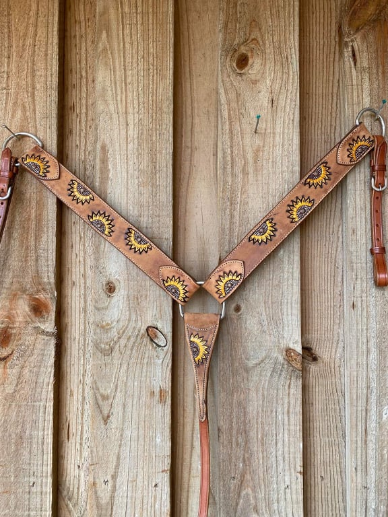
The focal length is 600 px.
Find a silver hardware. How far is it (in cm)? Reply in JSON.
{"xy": [221, 305], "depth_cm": 95.1}
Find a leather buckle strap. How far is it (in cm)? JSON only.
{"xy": [377, 211], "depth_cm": 93.9}
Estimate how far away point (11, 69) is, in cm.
96.6
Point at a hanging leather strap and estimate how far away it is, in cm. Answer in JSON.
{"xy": [109, 223], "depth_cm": 94.2}
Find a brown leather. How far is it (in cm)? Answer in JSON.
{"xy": [288, 213], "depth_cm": 93.2}
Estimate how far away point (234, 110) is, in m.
0.95
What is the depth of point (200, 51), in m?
0.98
